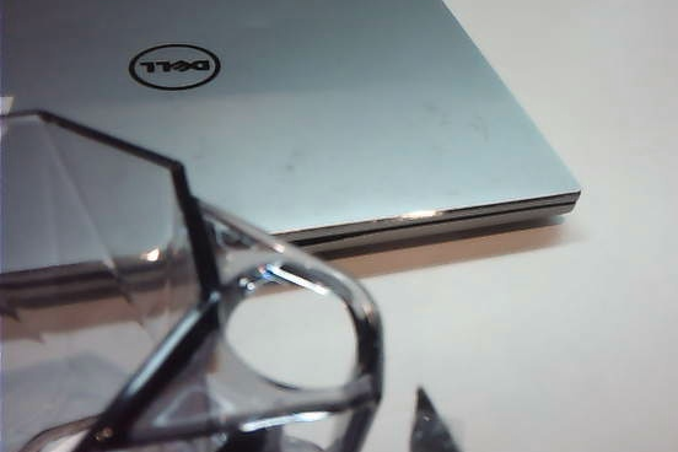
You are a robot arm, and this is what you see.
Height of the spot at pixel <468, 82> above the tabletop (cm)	2.1
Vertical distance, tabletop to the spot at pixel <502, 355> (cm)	0.0
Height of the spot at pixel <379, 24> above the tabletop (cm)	2.1
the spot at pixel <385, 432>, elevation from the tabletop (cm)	0.0
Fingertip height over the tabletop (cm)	7.9
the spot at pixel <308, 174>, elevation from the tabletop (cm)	2.0
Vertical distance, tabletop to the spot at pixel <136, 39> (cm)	2.0
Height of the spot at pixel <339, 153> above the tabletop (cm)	2.0
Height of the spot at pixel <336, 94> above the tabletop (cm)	2.0
